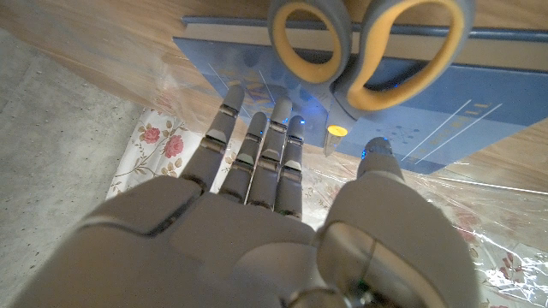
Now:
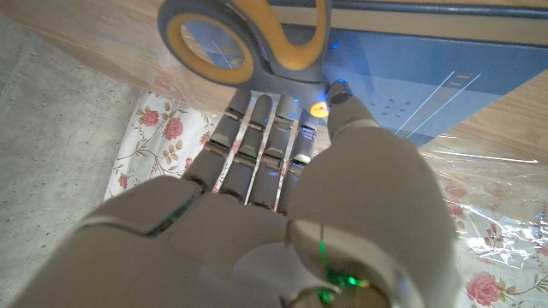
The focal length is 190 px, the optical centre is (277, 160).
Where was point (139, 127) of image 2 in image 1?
[139, 144]
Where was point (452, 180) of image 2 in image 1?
[464, 208]
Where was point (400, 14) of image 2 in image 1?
[409, 38]
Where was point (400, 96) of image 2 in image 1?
[409, 123]
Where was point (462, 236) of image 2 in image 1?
[479, 268]
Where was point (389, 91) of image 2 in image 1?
[396, 117]
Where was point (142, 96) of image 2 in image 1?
[145, 113]
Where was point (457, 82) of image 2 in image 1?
[474, 111]
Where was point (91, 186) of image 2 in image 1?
[87, 202]
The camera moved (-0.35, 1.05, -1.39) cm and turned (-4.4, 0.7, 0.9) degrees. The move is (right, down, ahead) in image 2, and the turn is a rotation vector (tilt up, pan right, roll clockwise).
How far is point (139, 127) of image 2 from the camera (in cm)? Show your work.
Same point in image 1: (139, 144)
Lens distortion: small
Corrected for the turn = (139, 144) rotated by (4.4, -0.7, -0.9) degrees = (134, 131)
Disparity in x = 134 - 139 = -5 px, too small to triangulate
Depth by eye ~ 58.2 cm
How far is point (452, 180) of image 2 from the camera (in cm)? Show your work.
Same point in image 1: (464, 208)
Lens distortion: small
Corrected for the turn = (464, 208) rotated by (4.4, -0.7, -0.9) degrees = (457, 189)
Disparity in y = 189 - 180 = 9 px, too small to triangulate
Depth by eye ~ 35.6 cm
